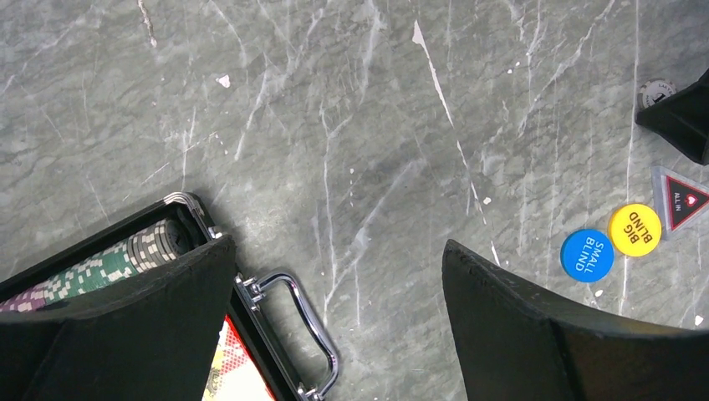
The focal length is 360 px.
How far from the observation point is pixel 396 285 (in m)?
0.328

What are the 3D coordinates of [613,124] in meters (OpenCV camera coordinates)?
(0.248, -0.075, 0.340)

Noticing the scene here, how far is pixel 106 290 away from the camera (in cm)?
8.8

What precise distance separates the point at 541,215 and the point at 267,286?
0.841 ft

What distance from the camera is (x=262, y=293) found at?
289mm

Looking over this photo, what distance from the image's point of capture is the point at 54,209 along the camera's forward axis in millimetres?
306

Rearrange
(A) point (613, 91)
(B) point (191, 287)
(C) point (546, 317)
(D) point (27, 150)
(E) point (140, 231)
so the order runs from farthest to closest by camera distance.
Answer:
(A) point (613, 91)
(D) point (27, 150)
(E) point (140, 231)
(B) point (191, 287)
(C) point (546, 317)

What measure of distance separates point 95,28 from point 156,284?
32.3cm

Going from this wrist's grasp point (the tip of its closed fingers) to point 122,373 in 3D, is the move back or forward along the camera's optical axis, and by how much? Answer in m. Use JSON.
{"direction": "back", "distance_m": 0.074}

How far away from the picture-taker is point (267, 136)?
1.044 ft

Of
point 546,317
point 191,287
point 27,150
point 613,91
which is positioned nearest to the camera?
point 546,317

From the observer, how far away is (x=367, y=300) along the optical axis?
1.072ft

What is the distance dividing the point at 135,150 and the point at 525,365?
33.4 cm

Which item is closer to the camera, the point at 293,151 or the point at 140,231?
the point at 140,231

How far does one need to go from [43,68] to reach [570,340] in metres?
0.411

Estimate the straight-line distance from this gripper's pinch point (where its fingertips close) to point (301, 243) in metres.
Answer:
0.178

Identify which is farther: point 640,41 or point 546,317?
point 640,41

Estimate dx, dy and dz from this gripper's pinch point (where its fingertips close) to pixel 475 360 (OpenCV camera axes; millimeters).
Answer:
(42, 30, -42)

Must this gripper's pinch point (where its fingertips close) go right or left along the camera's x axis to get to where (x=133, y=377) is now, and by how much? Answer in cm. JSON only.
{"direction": "left", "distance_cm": 4.3}

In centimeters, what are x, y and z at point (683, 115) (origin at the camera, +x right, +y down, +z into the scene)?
(26.9, -7.1, 29.2)

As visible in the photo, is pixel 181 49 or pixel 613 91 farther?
pixel 613 91

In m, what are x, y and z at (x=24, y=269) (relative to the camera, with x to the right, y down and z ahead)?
(-0.282, 0.057, 0.306)

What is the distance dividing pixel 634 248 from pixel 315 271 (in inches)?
11.83

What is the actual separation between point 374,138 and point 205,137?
0.148 meters

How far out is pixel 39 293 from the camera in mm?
263

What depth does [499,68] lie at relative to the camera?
33.2cm

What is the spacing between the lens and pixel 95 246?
0.278 m
